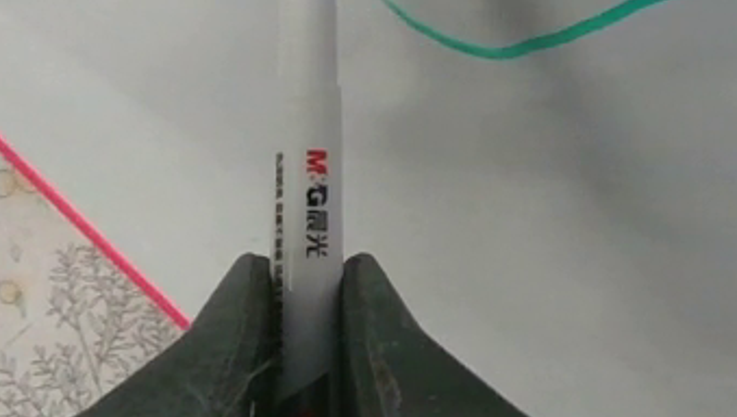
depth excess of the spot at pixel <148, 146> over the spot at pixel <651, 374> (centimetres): 4
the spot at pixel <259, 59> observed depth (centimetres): 22
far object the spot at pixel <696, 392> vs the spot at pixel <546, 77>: spot at pixel <696, 392>
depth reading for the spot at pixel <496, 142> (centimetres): 20
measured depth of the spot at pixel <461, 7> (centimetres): 18
